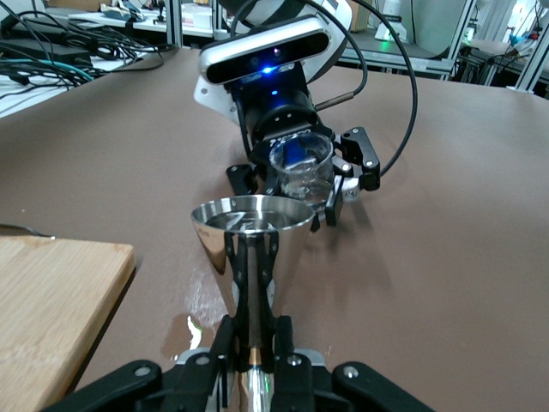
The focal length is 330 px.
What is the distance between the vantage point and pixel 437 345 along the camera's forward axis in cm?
22.5

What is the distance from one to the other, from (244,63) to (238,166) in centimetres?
11.4

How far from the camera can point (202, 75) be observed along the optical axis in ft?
0.802

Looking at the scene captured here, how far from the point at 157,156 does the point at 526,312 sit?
0.414 m

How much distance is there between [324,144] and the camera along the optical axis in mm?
262

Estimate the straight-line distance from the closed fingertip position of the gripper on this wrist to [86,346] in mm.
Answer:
103

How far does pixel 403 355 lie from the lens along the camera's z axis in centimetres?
21.6

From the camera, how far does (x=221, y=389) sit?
124 mm

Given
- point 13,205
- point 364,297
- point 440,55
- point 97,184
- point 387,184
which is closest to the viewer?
point 364,297

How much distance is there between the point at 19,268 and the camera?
8.67 inches

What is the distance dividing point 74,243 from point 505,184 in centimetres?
52.0

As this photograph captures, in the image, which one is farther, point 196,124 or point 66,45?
point 66,45

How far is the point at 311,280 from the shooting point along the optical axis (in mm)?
266

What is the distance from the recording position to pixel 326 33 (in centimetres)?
24.2

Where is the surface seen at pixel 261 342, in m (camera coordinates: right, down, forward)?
(-0.006, 0.051, 0.128)

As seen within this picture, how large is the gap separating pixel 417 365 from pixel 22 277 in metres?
0.261

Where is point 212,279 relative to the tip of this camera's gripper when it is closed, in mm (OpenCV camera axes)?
(-39, -9, 91)

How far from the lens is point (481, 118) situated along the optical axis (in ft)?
2.459

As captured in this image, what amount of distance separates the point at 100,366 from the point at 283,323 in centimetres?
11.9

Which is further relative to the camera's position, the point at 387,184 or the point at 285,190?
the point at 387,184

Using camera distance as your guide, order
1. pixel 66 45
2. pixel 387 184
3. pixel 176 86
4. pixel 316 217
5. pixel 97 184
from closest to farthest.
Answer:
pixel 316 217
pixel 97 184
pixel 387 184
pixel 176 86
pixel 66 45

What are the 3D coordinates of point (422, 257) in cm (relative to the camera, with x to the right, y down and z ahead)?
(13.4, 4.4, 30.5)

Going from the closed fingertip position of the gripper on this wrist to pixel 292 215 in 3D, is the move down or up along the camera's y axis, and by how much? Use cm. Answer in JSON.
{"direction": "up", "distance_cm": 6.0}

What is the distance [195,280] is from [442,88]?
103.3cm

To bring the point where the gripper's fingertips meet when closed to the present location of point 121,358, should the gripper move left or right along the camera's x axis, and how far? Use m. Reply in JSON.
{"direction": "left", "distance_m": 0.082}

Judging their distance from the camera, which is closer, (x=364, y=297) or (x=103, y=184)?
(x=364, y=297)

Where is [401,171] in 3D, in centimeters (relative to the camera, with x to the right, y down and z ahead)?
(17.3, -5.3, 46.2)
